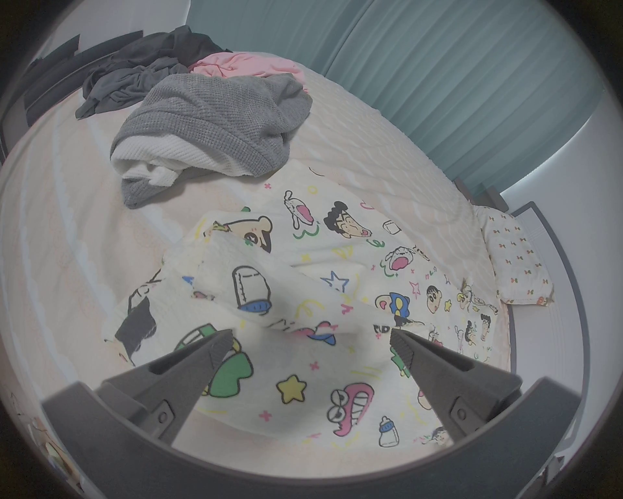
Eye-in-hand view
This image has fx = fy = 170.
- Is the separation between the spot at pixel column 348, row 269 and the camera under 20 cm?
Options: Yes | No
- Yes
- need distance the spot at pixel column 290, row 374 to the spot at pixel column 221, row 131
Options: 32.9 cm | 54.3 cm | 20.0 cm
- 20.0 cm
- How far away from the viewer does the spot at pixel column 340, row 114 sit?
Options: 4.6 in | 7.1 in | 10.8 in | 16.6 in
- 16.6 in
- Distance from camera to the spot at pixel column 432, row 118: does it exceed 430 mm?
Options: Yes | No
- Yes
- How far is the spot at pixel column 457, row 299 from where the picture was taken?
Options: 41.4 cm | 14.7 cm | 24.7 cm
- 24.7 cm
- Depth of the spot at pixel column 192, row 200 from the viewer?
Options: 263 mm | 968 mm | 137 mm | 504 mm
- 137 mm
